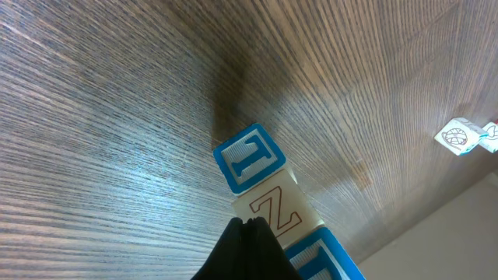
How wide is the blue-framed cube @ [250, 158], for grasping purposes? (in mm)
Approx. 29 mm
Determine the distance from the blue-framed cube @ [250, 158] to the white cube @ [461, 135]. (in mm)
Approx. 272 mm
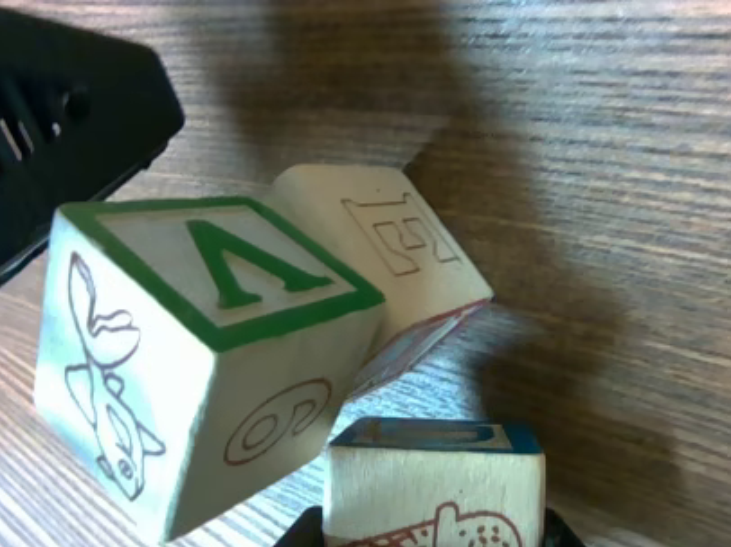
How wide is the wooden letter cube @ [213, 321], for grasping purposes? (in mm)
Approx. 38 mm
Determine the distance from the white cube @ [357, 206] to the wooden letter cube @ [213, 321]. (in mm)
Approx. 37 mm
